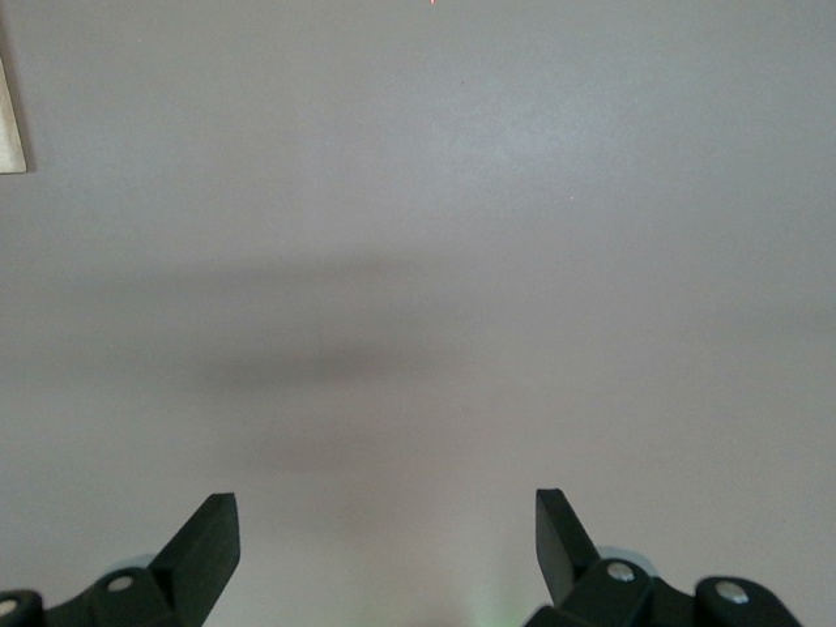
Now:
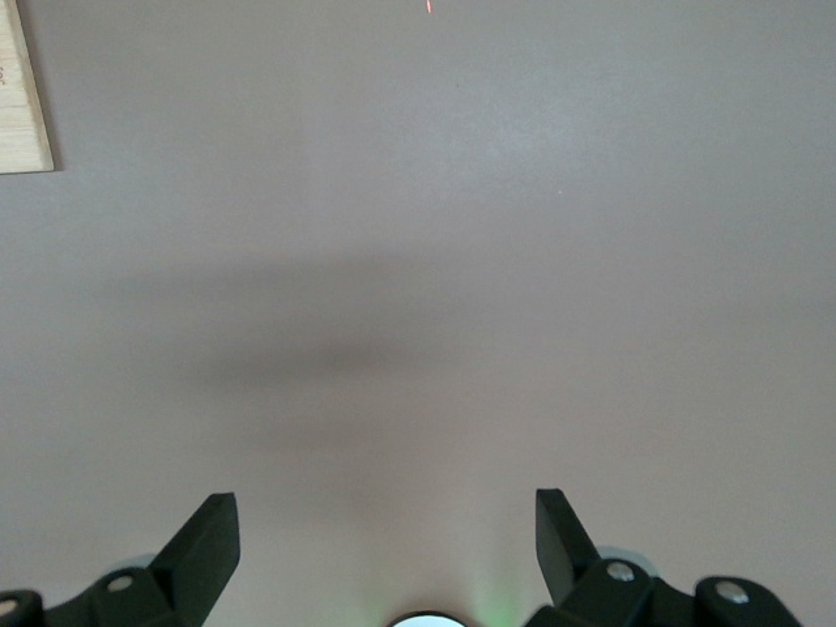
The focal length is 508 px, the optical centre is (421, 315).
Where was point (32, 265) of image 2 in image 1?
[2, 274]
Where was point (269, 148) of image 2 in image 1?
[258, 149]
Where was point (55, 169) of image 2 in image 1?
[27, 170]
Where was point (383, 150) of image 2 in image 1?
[381, 152]
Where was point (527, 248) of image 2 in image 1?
[535, 259]
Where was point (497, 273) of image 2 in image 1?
[503, 285]
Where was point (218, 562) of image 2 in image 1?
on the gripper
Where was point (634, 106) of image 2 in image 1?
[652, 106]
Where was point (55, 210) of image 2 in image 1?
[28, 215]
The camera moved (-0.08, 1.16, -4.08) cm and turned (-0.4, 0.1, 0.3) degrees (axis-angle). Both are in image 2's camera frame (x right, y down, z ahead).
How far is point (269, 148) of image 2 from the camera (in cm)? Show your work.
Match in image 1: (258, 149)
Lens distortion: small
With the camera's turn undone = (258, 149) rotated by (0.4, -0.1, -0.3) degrees = (256, 146)
Disparity in x = 256 − 269 = -13 px
Pixels from centre = 256 − 421 = -165 px
Depth = (focal length × move right − pixels from centre × move ahead) / disparity = (508 × (-0.08) − (-165) × (-4.08)) / (-13) = (-40.64 − 673.2) / (-13) = -713.84 / (-13) = 54.9 cm
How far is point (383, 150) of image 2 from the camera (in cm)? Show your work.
Match in image 1: (381, 152)
Lens distortion: small
With the camera's turn undone = (381, 152) rotated by (0.4, -0.1, -0.3) degrees = (379, 148)
Disparity in x = 379 − 383 = -4 px, too small to triangulate
Estimated depth ≈ 53.8 cm
